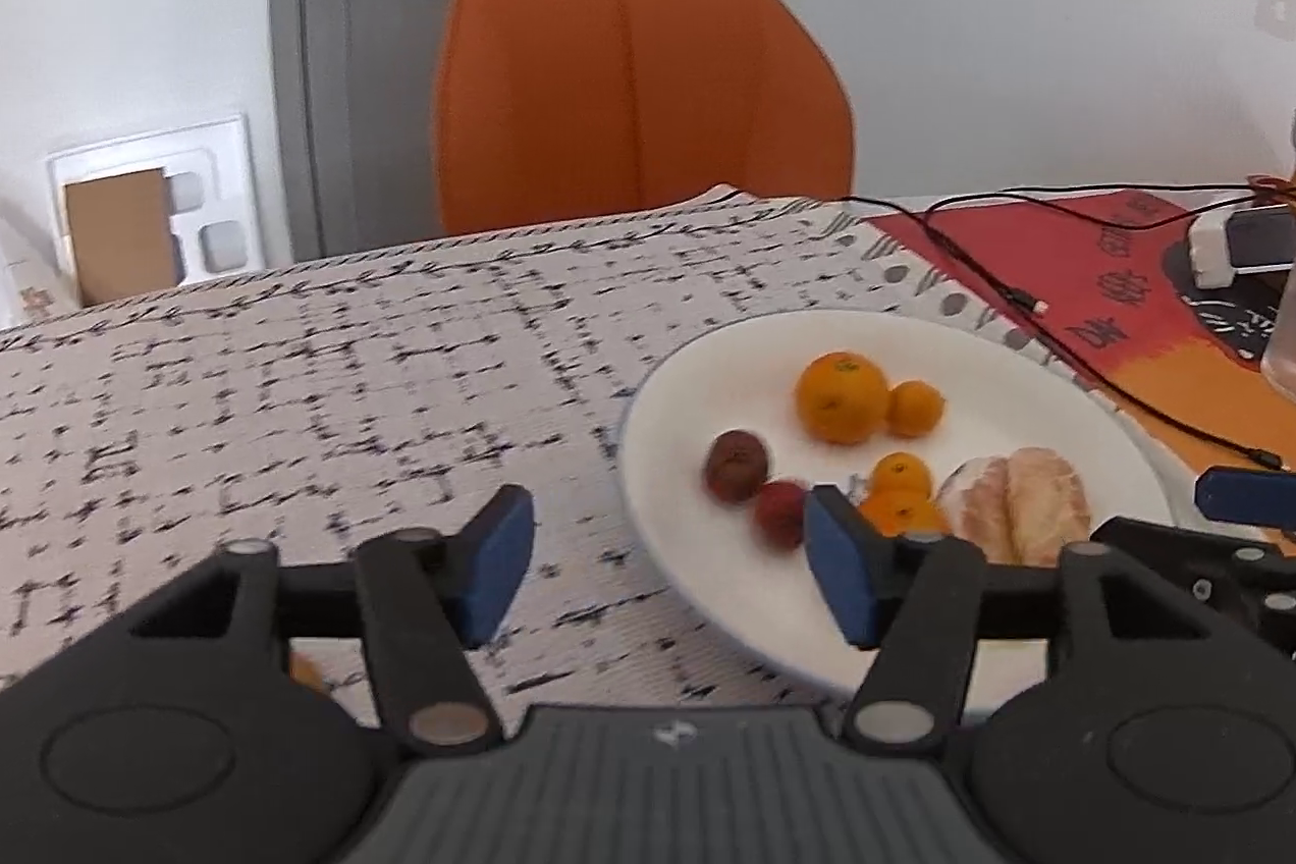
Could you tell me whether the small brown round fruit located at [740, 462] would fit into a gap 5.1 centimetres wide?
yes

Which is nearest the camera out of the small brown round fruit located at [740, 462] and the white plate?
the small brown round fruit

